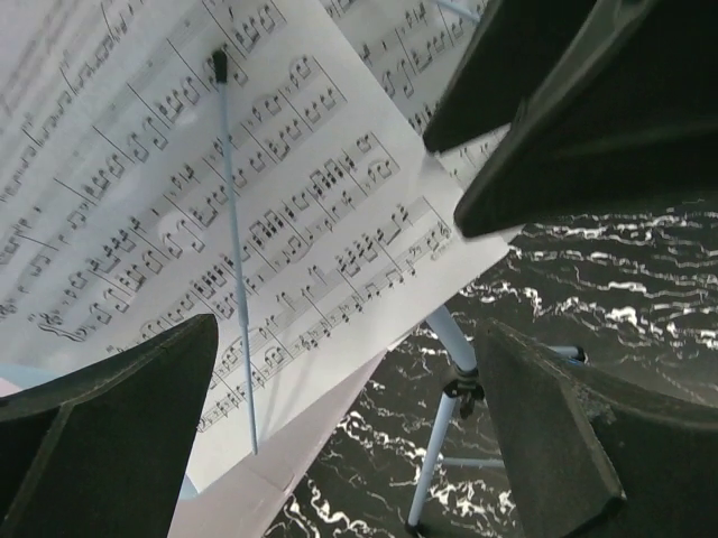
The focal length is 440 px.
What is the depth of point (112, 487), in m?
0.08
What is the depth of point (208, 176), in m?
0.20
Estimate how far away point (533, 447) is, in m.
0.10
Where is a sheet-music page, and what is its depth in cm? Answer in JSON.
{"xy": [116, 249], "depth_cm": 19.6}
